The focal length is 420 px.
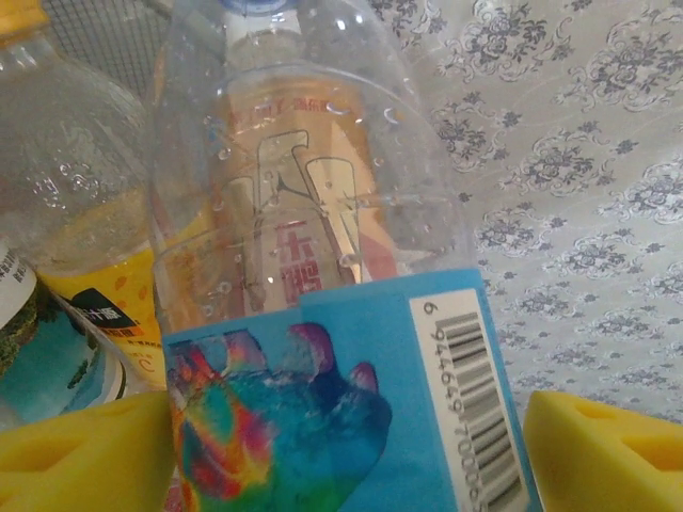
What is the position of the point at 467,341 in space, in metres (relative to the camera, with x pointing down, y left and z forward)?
(0.015, -0.022, 0.074)

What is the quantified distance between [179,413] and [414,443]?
0.043m

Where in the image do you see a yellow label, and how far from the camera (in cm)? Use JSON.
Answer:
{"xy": [96, 288], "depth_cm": 13.2}

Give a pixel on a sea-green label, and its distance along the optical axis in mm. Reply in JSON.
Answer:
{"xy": [32, 352], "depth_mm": 120}

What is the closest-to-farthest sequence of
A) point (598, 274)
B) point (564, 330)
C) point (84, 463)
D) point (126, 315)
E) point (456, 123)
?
1. point (84, 463)
2. point (126, 315)
3. point (456, 123)
4. point (598, 274)
5. point (564, 330)

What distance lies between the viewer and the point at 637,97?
0.286 meters

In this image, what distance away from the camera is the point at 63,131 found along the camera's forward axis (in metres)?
0.118

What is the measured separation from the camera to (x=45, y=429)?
0.072m

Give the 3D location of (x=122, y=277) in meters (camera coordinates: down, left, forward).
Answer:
(0.007, 0.071, 0.132)

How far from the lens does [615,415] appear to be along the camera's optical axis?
7.5 centimetres

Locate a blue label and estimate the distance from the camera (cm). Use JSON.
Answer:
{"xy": [320, 352], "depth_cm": 6.9}

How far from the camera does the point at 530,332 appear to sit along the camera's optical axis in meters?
0.511

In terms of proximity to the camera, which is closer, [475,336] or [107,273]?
[475,336]

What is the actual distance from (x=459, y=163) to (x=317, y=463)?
1.095 ft

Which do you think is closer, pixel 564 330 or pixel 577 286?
pixel 577 286

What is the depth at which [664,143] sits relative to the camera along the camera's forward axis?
304mm

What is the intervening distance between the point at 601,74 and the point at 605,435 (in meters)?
0.294

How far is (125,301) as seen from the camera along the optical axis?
5.36 inches

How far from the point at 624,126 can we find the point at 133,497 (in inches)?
14.15

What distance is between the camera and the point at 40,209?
120mm
